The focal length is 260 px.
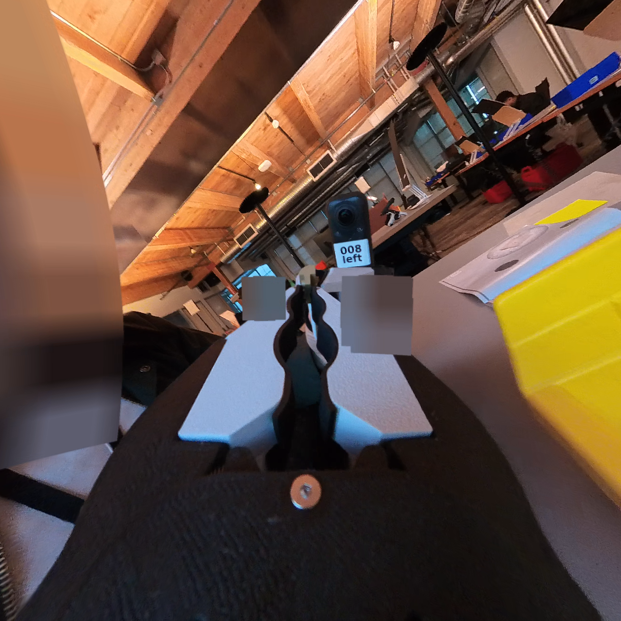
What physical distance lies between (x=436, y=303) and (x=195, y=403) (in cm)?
45.3

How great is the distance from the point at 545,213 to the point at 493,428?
0.48 m

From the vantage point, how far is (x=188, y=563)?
1.64 inches

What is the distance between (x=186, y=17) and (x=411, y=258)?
303.9cm

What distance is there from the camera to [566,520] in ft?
0.42

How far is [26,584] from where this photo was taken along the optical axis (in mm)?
185

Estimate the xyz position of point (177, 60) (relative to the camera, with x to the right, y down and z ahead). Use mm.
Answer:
(-1290, -2416, 2520)

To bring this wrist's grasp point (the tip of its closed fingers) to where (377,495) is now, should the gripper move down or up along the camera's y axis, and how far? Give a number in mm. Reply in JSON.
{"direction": "down", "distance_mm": 48}

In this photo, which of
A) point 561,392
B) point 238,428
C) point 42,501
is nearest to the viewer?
point 238,428

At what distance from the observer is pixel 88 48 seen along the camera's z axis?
200.4 cm

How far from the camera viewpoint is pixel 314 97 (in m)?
4.82

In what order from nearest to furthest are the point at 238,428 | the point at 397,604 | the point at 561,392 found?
the point at 397,604
the point at 238,428
the point at 561,392

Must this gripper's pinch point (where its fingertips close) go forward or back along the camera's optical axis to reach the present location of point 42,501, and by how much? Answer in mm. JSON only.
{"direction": "forward", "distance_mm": 61}

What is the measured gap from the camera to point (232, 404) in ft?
0.23

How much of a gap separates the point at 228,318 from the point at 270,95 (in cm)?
320.5

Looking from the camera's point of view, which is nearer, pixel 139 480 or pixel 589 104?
pixel 139 480

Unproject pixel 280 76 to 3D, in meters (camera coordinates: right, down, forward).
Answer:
(-0.326, -2.521, 2.810)

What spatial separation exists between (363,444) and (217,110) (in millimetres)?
3767

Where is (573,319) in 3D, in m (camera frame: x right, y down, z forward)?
(0.128, 0.005, 0.127)

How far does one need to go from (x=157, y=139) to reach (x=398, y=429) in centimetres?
372.8

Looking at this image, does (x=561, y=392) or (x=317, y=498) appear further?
(x=561, y=392)

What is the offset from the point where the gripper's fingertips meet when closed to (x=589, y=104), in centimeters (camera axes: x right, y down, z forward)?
(206.2, -150.3, 176.9)

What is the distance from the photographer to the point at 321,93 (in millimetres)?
4889

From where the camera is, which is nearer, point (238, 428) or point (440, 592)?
point (440, 592)

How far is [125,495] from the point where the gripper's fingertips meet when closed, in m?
0.12

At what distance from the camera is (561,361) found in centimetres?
13.2

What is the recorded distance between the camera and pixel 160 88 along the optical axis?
8.639 ft
